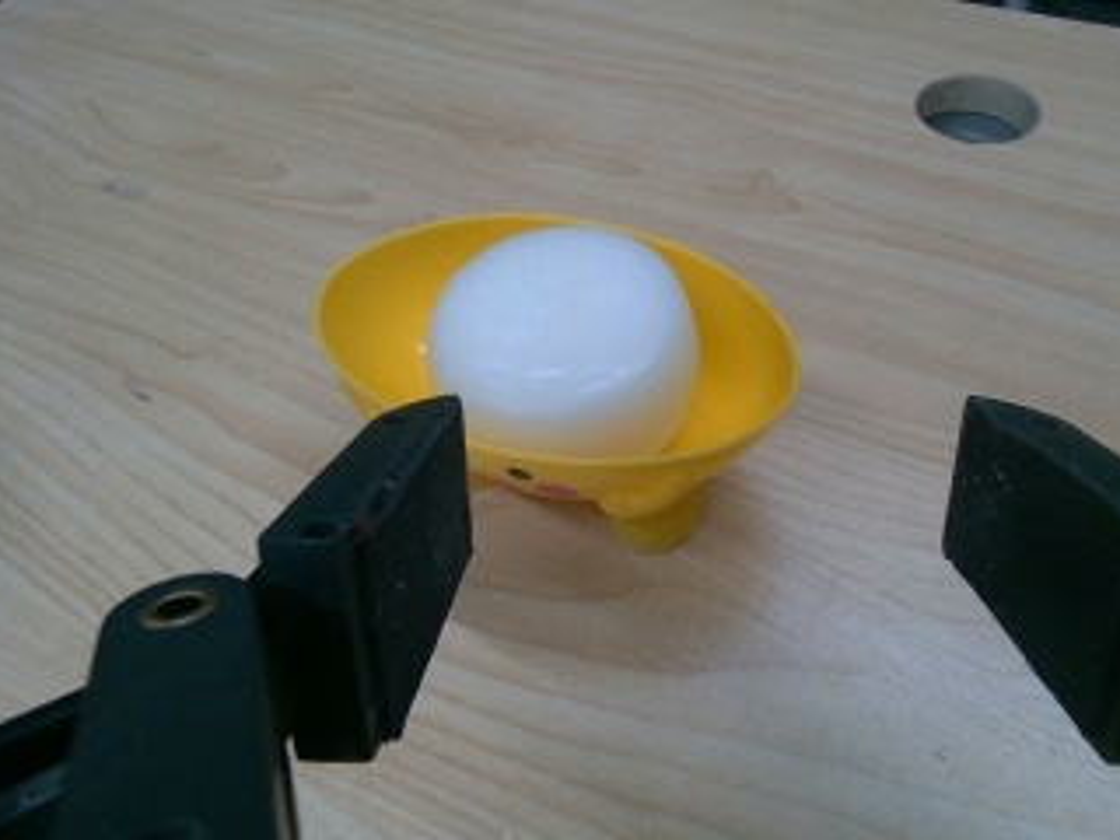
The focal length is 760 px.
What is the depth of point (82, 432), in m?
0.253
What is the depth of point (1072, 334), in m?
0.245
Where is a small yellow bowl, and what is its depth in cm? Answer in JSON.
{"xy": [383, 288], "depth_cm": 21.3}
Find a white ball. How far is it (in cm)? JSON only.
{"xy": [561, 341], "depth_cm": 17.2}
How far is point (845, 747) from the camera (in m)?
0.178
